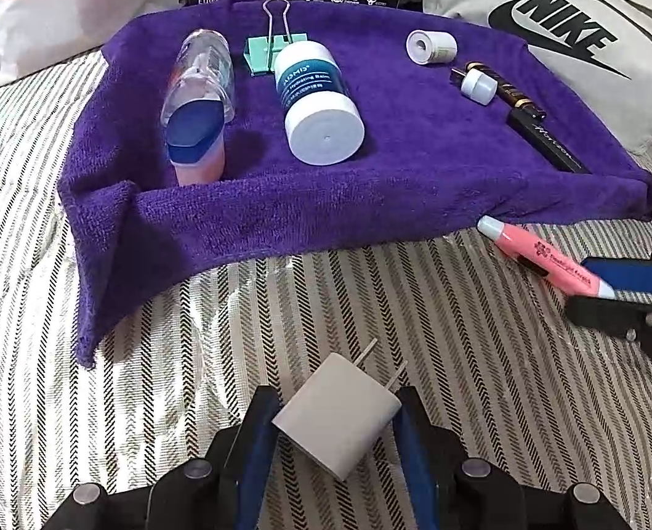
Is the teal binder clip near (267, 49) less than 20 inches from the camera? Answer yes or no.
yes

From this vantage point, how far off is the small cap near (477, 85), in inches? Use a full sentence.
Relative to the camera, the small cap near (477, 85) sits at a depth of 9.3 inches.

How far back from the lens is the white plug charger near (334, 415), in inches? Use a full sentence.
By my estimate, the white plug charger near (334, 415) is 3.9 inches from the camera.

The white jar near (319, 103) and the dark pen near (531, 124): which one is nearer to the camera? Use a full sentence.
Of the white jar near (319, 103) and the dark pen near (531, 124), the camera is closer to the white jar.

From where this photo was taken, how far away is the purple towel near (401, 169), in inches? Use a full sentence.
The distance between the lens and the purple towel near (401, 169) is 5.6 inches.

What is the distance between the camera and point (549, 485), in inches? Use a full sentence.
The camera sees point (549, 485) at a depth of 4.5 inches.

